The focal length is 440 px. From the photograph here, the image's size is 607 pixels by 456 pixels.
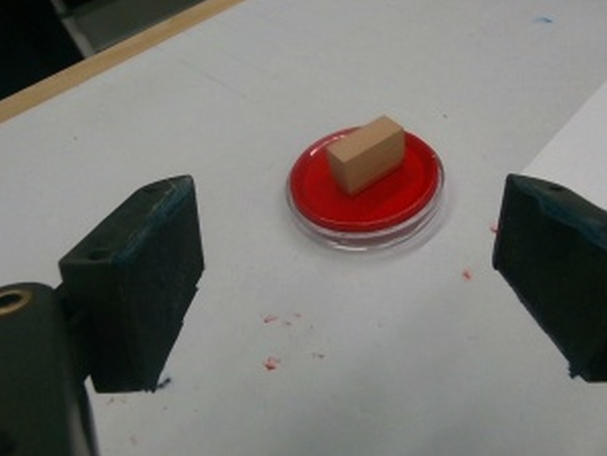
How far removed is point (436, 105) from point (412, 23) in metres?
0.117

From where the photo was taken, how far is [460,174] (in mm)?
227

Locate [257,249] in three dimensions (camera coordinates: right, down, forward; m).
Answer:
(-0.023, 0.011, 0.222)

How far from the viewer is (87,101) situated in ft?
1.195

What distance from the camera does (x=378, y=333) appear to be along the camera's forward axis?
0.584 ft

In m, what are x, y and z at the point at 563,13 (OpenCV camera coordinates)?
(0.194, -0.160, 0.315)

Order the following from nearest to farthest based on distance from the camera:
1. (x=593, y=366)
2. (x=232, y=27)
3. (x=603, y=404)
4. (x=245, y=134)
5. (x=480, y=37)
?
(x=593, y=366) < (x=603, y=404) < (x=245, y=134) < (x=480, y=37) < (x=232, y=27)

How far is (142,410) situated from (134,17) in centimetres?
173.5

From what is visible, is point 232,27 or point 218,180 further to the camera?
point 232,27

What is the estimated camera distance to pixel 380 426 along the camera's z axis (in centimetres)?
15.4

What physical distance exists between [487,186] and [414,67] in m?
0.127

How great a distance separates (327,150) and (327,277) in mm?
59

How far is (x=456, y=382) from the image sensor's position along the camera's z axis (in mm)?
159

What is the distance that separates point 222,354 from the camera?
0.612 feet

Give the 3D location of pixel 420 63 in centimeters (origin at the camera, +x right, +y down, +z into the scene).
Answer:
(8.3, -11.6, 30.7)

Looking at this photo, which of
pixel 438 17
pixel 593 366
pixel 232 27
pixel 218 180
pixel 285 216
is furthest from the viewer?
pixel 232 27

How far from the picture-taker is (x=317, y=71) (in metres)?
0.325

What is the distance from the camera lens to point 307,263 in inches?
8.24

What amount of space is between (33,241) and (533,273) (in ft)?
0.872

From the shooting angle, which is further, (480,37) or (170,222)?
(480,37)

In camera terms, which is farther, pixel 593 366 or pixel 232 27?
pixel 232 27

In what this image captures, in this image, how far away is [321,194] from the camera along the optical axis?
0.721 feet

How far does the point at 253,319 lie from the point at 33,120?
0.284 metres
